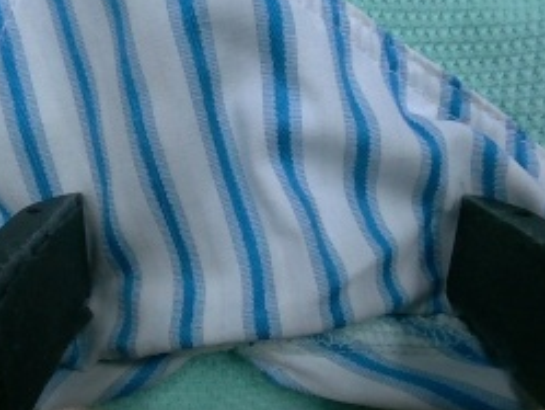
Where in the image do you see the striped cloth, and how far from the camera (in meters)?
(224, 150), 0.085 meters

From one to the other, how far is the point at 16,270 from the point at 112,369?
33 mm

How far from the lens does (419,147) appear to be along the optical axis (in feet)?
0.279

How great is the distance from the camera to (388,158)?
0.085 metres

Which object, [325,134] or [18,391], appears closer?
[18,391]

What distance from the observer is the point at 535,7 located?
0.104 metres

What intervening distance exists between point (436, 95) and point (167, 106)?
49mm

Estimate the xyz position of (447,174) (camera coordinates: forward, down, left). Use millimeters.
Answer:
(87, -5, -31)

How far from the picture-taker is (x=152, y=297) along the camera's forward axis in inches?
3.40

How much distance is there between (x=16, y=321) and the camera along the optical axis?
0.061 meters

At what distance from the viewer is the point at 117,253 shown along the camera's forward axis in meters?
0.087

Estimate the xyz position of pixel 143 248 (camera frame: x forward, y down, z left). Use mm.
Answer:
(87, 8, 24)

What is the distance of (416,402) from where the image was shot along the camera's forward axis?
0.286 feet

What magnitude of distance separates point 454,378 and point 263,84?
62mm

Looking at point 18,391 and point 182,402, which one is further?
point 182,402

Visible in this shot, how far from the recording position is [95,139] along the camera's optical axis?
0.084 meters

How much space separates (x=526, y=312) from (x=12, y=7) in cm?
10.0
